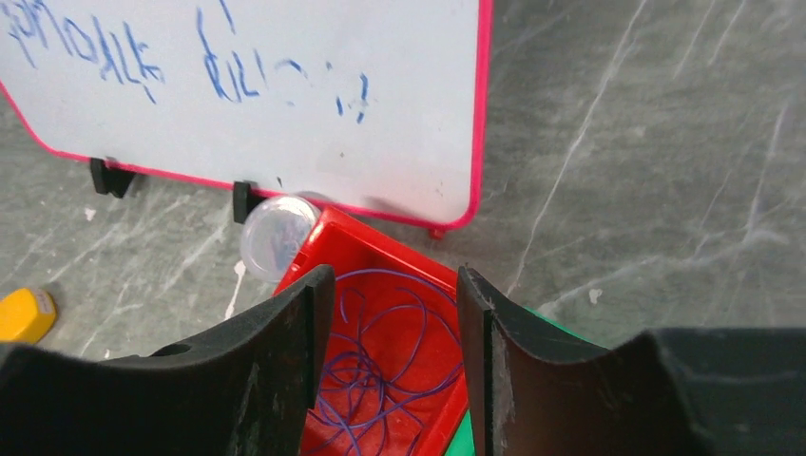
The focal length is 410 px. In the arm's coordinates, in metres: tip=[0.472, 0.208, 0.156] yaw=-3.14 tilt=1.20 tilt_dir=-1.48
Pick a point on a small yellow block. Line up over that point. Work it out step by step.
Small yellow block: at (26, 306)
Where the gripper would land: (449, 318)
Gap right in the picture ≈ -0.355 m
Gap up in the picture ≈ 0.016 m
Picture right, in the arm's axes = (cos(yaw), sin(yaw)) = (cos(-3.14), sin(-3.14)) = (-1.000, -0.002)
Picture up, in the arm's axes = (-sin(yaw), cos(yaw)) = (0.002, -1.000)
Move = gap right · picture right + gap up · picture up = -0.355 · (-1.000, -0.002) + 0.016 · (0.002, -1.000) = (0.355, -0.015) m
Target = tip + move = (0.472, 0.208) + (0.355, -0.015) = (0.827, 0.193) m
Distance to move = √(0.355² + (-0.015)²) = 0.355 m
Lined up already (within 0.02 m)? 0.355 ≥ 0.02, so no
